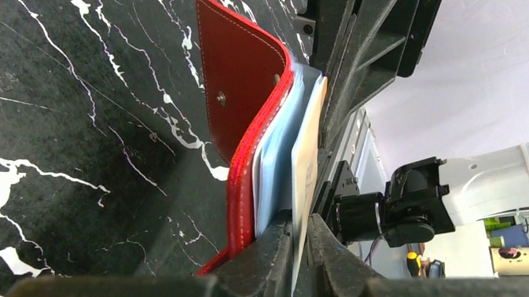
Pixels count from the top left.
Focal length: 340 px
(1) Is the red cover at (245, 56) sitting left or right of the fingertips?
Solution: left
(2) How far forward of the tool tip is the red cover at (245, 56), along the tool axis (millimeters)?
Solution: roughly 57 millimeters
